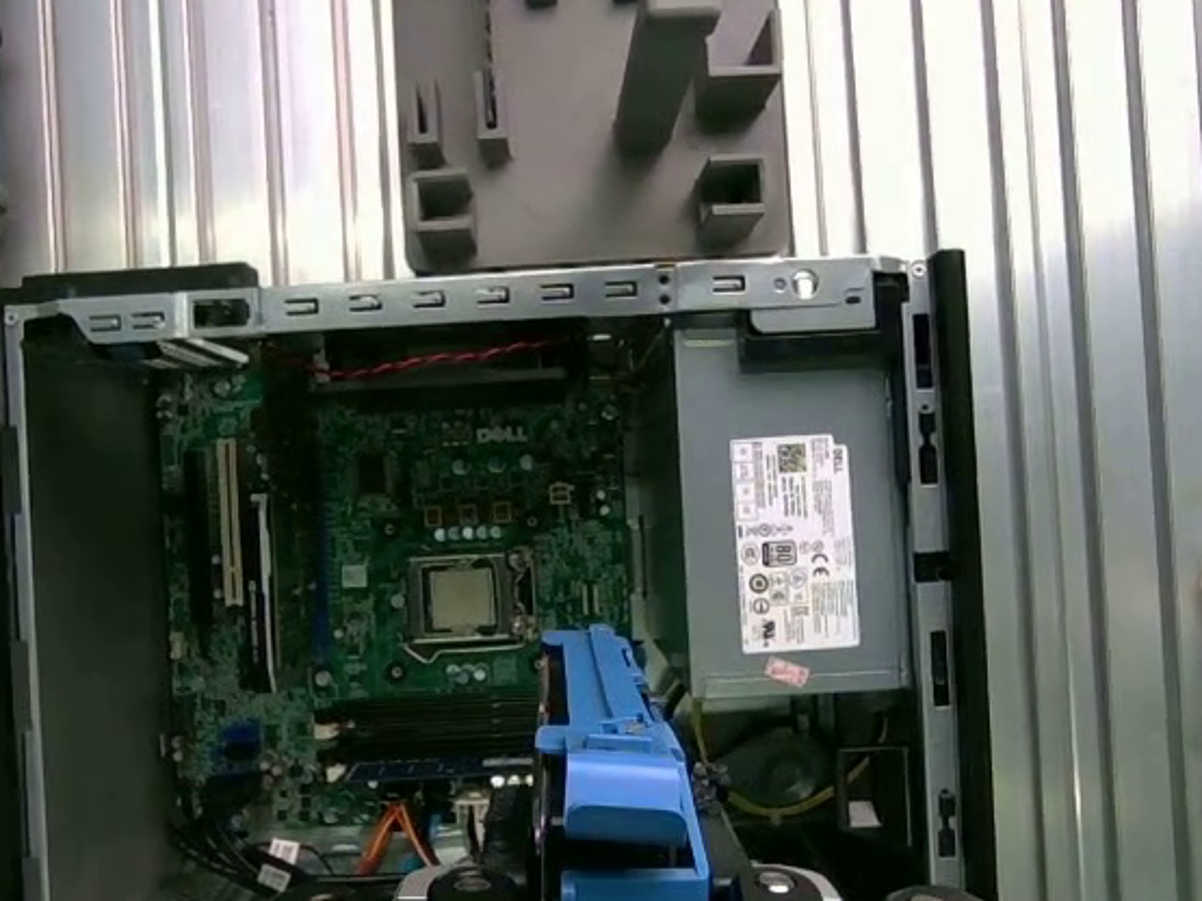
Operator: Estimate the white sticker located at (793, 492)'s real width, not how big it looks in the image. Reply in plain English.
Robot: The true width of the white sticker located at (793, 492) is 4.1 centimetres.
